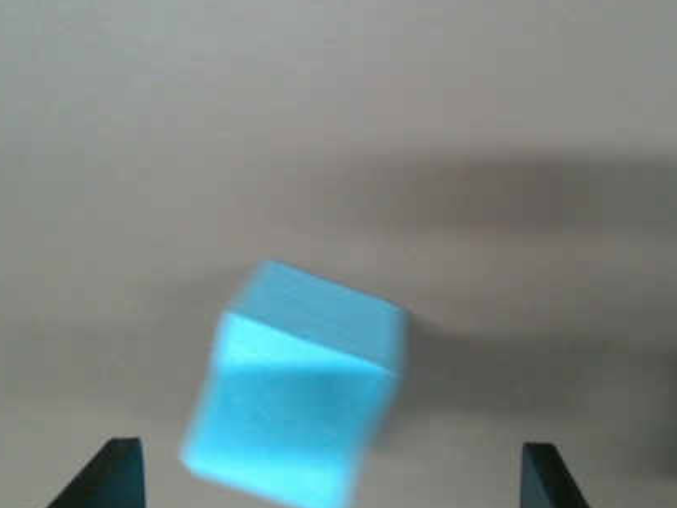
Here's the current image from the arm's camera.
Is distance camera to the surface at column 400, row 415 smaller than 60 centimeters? yes
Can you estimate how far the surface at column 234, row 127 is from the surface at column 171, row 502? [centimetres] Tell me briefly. 18.3 centimeters
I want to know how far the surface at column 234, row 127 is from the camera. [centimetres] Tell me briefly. Around 26.1 centimeters.
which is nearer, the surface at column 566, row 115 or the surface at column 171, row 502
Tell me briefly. the surface at column 566, row 115
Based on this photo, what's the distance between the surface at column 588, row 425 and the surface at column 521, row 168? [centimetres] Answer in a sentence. It's about 12.1 centimeters.
